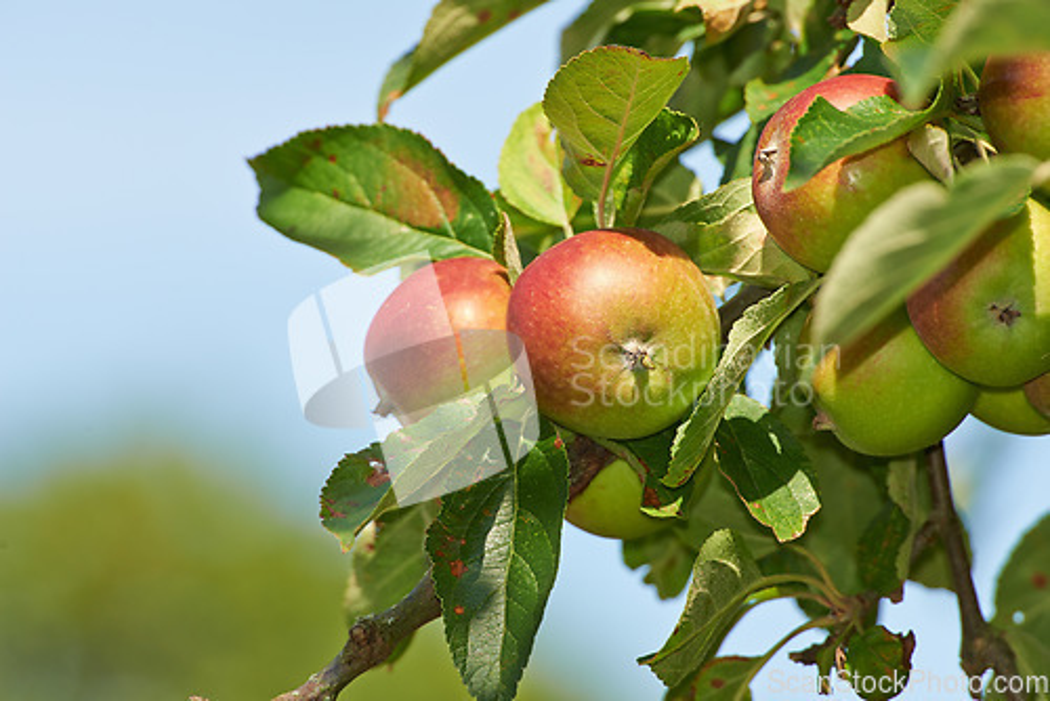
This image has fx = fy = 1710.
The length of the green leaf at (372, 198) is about 8.3 cm.
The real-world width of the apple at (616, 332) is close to 6.4 cm.
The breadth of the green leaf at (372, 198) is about 4.9 cm.
